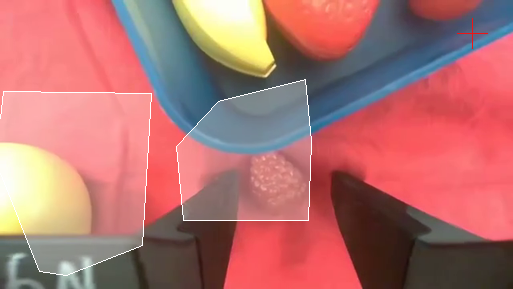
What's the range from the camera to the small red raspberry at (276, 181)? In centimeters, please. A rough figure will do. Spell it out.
Eleven centimetres
